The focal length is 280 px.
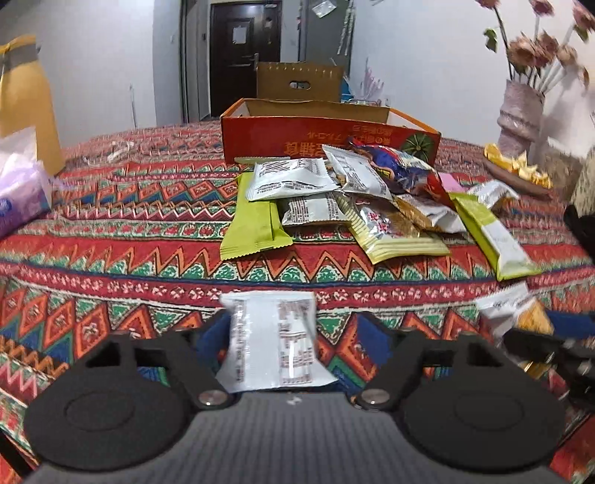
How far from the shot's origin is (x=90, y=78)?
186.0cm

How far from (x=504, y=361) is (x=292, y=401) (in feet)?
0.223

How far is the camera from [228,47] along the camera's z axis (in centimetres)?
357.1

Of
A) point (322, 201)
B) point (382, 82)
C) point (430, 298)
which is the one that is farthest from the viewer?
point (382, 82)

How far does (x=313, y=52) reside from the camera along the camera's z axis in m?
2.412

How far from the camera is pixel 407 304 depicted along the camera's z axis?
0.179m

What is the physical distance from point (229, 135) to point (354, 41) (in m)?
2.806

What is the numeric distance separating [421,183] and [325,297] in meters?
0.157

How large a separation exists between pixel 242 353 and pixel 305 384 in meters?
0.034

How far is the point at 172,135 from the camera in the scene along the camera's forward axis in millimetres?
520

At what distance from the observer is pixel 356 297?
183 mm

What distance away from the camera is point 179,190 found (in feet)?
0.994

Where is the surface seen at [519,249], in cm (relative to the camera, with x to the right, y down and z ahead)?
(21.7, 0.1, 20.5)

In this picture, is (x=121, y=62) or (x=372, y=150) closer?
(x=372, y=150)

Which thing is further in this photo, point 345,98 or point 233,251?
point 345,98

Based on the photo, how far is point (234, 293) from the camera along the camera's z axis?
17.7 cm

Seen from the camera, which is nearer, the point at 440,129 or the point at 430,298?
the point at 430,298

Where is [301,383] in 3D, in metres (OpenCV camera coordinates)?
(0.003, 0.063, 0.119)

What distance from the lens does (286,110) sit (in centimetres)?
53.0

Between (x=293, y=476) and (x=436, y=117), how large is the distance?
4.847ft

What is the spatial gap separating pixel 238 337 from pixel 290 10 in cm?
494.4

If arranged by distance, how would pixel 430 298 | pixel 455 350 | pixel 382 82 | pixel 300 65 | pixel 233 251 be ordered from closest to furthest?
pixel 455 350 < pixel 430 298 < pixel 233 251 < pixel 300 65 < pixel 382 82

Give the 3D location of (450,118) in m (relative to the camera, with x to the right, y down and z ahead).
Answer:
(0.705, -0.587, 1.027)
